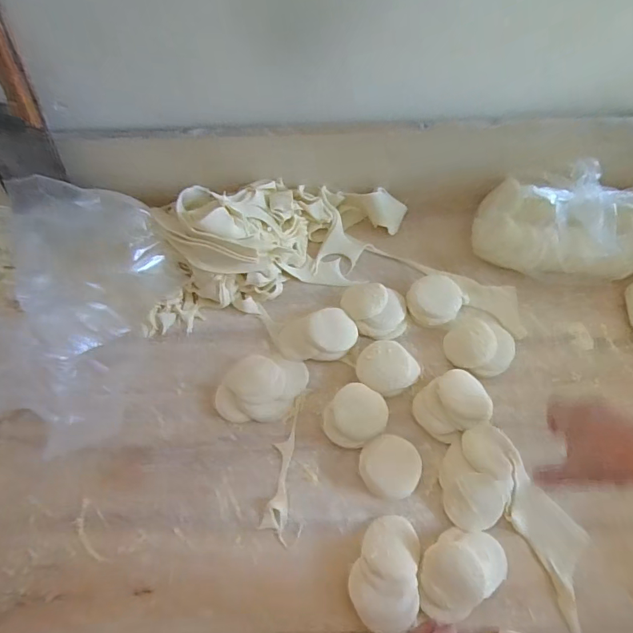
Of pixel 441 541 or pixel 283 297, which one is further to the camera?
pixel 283 297

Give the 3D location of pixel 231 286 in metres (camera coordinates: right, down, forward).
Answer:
(-0.108, -0.038, 0.568)

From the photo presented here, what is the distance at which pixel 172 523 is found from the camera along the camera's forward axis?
47.1 centimetres

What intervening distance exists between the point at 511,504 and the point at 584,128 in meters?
0.45

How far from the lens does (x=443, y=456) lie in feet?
1.60

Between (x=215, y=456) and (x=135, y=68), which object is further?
(x=135, y=68)

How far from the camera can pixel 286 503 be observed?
1.565 feet

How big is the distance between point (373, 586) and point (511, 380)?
272mm

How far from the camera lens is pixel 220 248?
1.760 ft

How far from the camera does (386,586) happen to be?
42.2 cm

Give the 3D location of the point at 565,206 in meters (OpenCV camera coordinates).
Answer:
(0.293, -0.129, 0.526)

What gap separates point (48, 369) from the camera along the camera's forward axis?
1.594 feet

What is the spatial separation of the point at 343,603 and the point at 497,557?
160mm

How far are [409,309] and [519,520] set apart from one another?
0.842ft

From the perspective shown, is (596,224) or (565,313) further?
(565,313)

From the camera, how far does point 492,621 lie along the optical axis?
0.43 metres

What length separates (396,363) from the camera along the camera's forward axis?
51.2cm

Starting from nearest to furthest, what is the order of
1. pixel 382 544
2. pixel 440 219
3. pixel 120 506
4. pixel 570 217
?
pixel 382 544, pixel 120 506, pixel 570 217, pixel 440 219

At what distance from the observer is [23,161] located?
53.0cm

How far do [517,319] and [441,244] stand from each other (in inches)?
5.42

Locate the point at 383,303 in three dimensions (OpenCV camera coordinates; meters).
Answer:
(0.081, -0.016, 0.542)

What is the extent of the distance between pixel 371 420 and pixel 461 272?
24.2cm

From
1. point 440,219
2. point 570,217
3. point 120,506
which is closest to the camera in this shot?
point 120,506
